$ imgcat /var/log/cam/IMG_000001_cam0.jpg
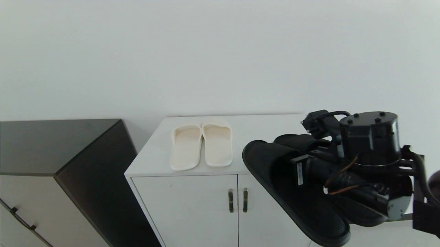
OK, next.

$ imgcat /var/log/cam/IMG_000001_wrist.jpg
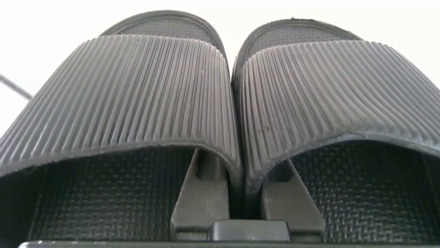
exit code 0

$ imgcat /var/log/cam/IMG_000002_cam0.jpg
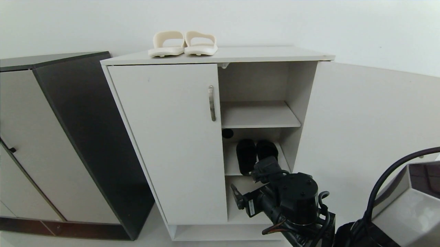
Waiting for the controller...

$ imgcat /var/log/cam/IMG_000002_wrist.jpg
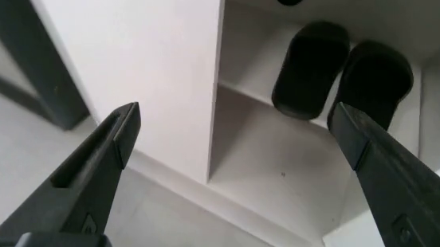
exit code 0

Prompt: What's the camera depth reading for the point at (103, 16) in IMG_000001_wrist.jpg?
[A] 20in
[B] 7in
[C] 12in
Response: C

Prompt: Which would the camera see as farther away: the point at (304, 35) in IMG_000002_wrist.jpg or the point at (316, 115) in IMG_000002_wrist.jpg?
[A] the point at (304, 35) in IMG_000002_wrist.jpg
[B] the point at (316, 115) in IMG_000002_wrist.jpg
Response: A

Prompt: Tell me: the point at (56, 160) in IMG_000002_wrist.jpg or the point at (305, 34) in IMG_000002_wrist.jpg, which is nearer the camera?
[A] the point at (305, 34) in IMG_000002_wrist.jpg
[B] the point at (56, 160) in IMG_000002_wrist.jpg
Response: A

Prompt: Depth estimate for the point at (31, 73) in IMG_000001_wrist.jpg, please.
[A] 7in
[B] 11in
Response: B

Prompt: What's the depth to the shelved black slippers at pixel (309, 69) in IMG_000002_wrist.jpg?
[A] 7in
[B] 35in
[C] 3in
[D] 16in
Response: D

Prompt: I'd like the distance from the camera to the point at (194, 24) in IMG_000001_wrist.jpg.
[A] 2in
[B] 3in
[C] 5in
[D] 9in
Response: C

